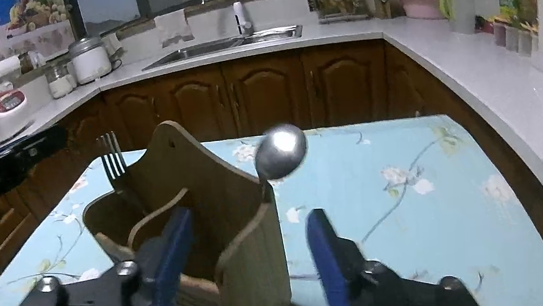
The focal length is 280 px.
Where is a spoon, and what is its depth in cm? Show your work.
Location: (282, 150)
Edge pixels: (257, 172), (302, 131)
Size in pixels = √((302 − 257)² + (172 − 131)²) = 61 px
Real size ≈ 3.7 cm
Depth = focal length × real size / size in pixels = 280 × 3.7 / 61 = 17.0 cm
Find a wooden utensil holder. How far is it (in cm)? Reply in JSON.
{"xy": [234, 294], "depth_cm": 14.1}
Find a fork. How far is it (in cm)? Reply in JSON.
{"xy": [115, 166], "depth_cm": 24.0}
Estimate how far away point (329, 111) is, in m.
1.197
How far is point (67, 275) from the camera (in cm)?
30.4
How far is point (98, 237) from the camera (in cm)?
20.0
